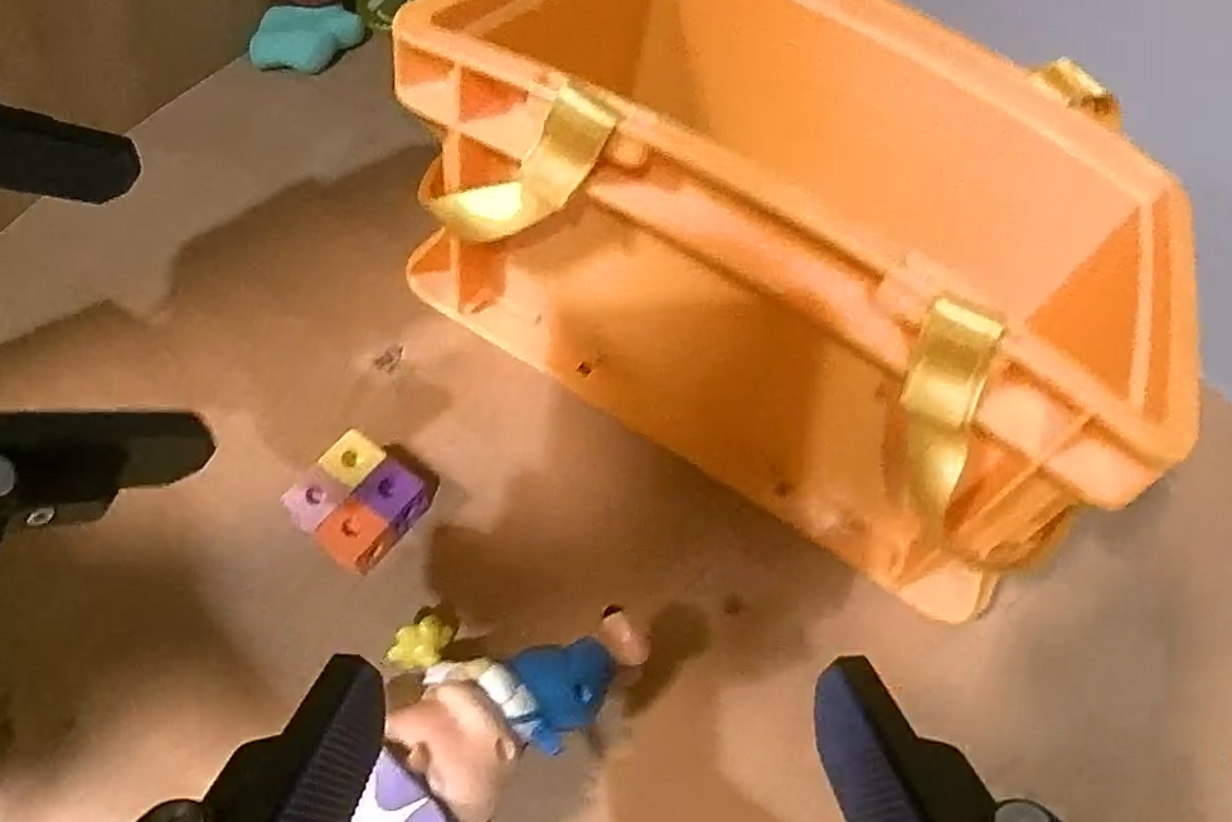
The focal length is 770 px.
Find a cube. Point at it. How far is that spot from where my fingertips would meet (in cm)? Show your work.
Where the fingertips would meet: at (617, 689), depth: about 12.9 cm
Cube: at (377, 492), depth: about 28.7 cm
Ahead = object depth - fingertip depth = 28.7 - 12.9 = 15.8 cm
Right of the fingertips: about -9.1 cm
Down from the fingertips: about -3.1 cm
Distance = sqrt(ahead^2 + right^2 + down^2) = sqrt(15.8^2 + (-9.1)^2 + (-3.1)^2) = 18.5 cm
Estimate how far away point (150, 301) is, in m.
0.337
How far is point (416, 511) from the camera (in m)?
0.294
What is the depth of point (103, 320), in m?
0.328
